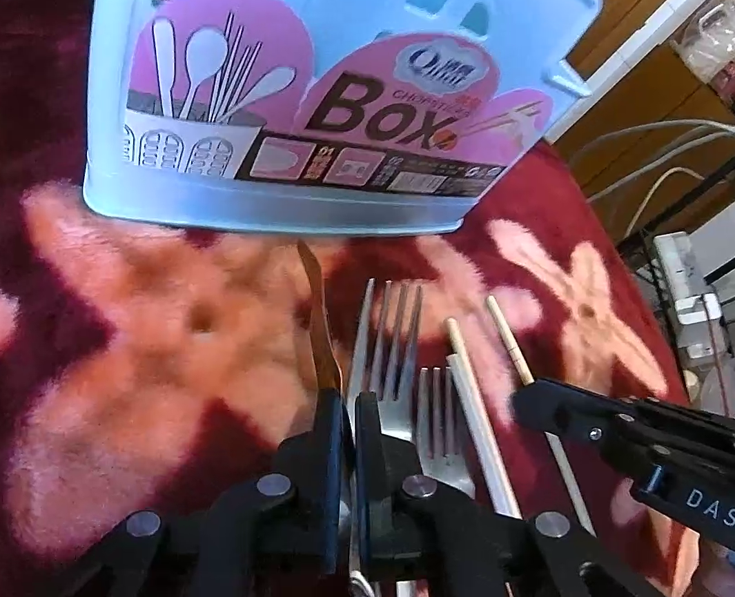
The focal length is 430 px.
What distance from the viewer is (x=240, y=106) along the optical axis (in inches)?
4.38

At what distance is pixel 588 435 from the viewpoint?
0.468ft

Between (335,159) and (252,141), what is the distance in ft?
0.105

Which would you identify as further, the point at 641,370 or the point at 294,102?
the point at 641,370

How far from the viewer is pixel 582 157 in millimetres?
1182

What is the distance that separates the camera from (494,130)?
15.5 centimetres

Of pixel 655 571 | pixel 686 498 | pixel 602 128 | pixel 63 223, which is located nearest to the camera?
pixel 686 498

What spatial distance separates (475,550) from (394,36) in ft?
0.402

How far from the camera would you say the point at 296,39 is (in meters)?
0.096

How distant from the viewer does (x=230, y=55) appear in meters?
0.095

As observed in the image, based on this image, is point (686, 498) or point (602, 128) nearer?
point (686, 498)

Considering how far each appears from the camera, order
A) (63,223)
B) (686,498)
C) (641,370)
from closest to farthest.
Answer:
(686,498) < (63,223) < (641,370)

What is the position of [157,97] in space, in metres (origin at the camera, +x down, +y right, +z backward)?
(-0.057, -0.059, -0.100)

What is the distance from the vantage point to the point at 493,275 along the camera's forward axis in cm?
21.6

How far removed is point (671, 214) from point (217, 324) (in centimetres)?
57.6

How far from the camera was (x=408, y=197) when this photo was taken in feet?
0.594

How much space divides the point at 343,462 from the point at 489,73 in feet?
0.409

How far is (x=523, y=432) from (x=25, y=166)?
23.8 cm

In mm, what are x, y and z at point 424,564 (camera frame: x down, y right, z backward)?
(49, 11, -67)

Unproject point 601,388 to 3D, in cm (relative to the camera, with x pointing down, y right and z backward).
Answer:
(5.2, 13.5, -21.4)

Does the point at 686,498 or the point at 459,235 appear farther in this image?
the point at 459,235

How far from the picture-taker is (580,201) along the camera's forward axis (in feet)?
1.150

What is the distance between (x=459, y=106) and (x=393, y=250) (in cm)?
7.6
